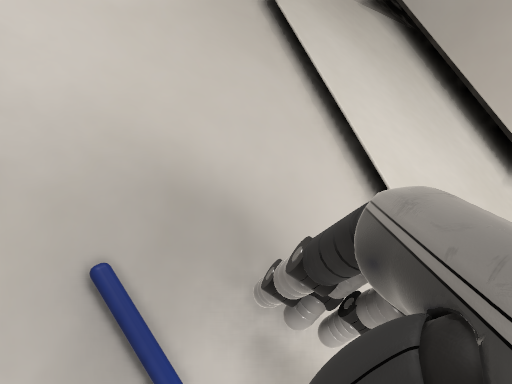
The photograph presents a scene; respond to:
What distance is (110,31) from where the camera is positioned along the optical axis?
16.21 inches

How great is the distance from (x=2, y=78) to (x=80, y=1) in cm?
14.3

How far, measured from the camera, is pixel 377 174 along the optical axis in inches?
20.80

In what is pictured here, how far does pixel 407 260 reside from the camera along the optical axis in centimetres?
12.3

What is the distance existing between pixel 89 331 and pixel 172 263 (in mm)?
70

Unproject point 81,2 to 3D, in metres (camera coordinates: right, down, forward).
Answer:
(-0.161, -0.174, 0.414)

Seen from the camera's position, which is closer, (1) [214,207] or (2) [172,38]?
(1) [214,207]

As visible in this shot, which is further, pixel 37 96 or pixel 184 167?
pixel 184 167

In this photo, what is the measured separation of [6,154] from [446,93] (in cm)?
74.9

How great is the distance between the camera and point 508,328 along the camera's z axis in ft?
0.28

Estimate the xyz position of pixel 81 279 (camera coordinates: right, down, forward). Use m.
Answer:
(-0.098, 0.049, 0.254)

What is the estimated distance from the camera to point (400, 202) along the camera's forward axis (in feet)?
0.48

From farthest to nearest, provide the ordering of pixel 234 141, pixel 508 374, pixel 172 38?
pixel 172 38 → pixel 234 141 → pixel 508 374

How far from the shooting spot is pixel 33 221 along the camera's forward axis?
0.851 ft

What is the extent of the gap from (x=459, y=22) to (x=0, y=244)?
0.79 meters

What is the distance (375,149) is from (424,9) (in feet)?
1.52

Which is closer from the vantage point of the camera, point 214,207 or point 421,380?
point 421,380

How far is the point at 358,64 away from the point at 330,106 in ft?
0.40

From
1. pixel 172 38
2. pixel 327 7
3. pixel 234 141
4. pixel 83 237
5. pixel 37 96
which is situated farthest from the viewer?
pixel 327 7

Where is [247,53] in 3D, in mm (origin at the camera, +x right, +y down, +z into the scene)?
(-10, -164, 535)

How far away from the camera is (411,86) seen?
28.55 inches

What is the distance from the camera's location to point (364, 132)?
0.52 meters

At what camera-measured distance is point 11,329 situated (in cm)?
21.9
